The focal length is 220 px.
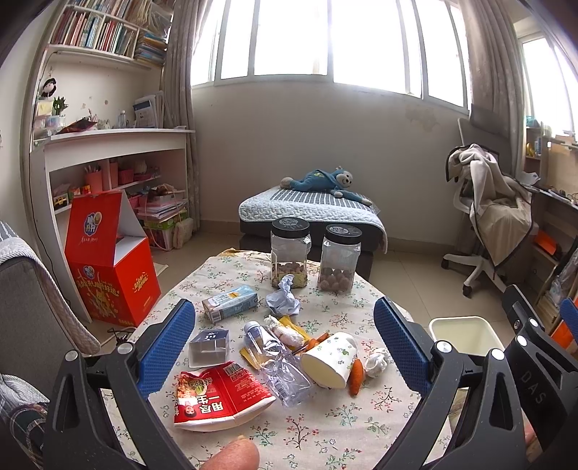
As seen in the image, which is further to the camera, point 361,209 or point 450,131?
point 450,131

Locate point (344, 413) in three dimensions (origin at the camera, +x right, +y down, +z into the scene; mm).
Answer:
(91, 264, 254)

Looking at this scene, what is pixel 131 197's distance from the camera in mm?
1104

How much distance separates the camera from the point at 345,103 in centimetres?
113.0

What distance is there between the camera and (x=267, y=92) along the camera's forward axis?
1171 millimetres

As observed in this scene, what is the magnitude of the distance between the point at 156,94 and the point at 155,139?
0.463 m

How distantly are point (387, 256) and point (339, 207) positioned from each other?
0.704 m

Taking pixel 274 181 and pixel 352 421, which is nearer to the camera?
pixel 352 421

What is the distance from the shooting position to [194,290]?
534 millimetres

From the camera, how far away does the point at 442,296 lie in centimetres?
91.8

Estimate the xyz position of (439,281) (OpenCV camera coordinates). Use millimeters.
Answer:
(893, 240, 1050)

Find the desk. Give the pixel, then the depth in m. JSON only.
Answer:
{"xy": [325, 427], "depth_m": 0.233}

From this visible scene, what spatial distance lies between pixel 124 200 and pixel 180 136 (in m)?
0.740

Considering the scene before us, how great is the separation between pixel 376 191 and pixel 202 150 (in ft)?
3.876

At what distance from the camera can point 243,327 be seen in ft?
1.412

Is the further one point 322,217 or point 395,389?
point 322,217

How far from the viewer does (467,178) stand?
929 millimetres

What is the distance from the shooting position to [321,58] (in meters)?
1.059
